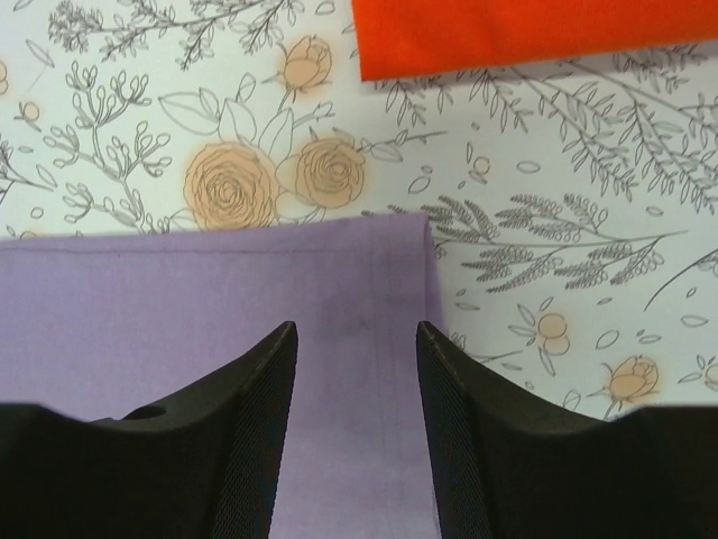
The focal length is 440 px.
Q: What is the depth value of pixel (515, 376) in centimeters? Tell me briefly.
A: The z-distance from the camera to pixel (515, 376) is 17.6 cm.
Q: Estimate the camera's range to pixel (384, 109). Report lengths in centimeters. Tell me briefly.
A: The depth of pixel (384, 109) is 16.0 cm.
Q: Is the separation between pixel (377, 413) and the camera under 40 cm? Return a boolean.
A: True
Q: Next, the distance between pixel (513, 164) and pixel (480, 505). Report lengths in centimeters. Tell me briefly.
A: From pixel (513, 164) to pixel (480, 505) it is 12.3 cm.
Q: What's the range from the camera to pixel (480, 505) in centimeters? Answer in a sentence.
A: From where the picture was taken, pixel (480, 505) is about 6.9 cm away.
Q: How much distance separates the camera from pixel (634, 153) in centimeters? Tell me briefly.
A: The camera depth at pixel (634, 153) is 15.2 cm.
Q: Estimate depth: pixel (513, 164). Report lengths in centimeters. Tell me briefly.
A: The camera is separated from pixel (513, 164) by 15.8 cm.
